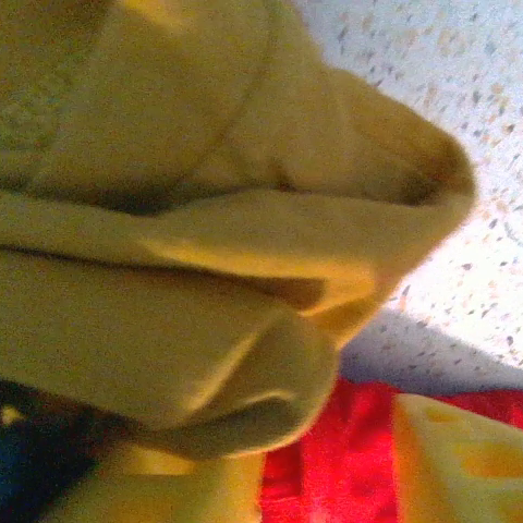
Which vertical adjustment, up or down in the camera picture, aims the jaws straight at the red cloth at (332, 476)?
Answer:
down
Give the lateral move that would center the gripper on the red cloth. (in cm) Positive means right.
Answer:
+0.2
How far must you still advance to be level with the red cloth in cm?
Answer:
1.6
